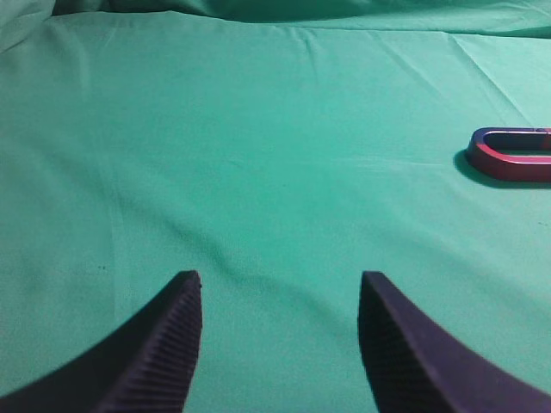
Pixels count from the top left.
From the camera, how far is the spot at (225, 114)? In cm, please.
39.2 centimetres
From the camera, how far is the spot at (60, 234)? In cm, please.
26.8 centimetres
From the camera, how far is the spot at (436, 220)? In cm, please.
29.5 centimetres
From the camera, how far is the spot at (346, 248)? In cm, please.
27.1 centimetres
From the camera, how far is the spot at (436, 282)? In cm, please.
25.3 centimetres
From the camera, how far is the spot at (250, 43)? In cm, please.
52.3 centimetres
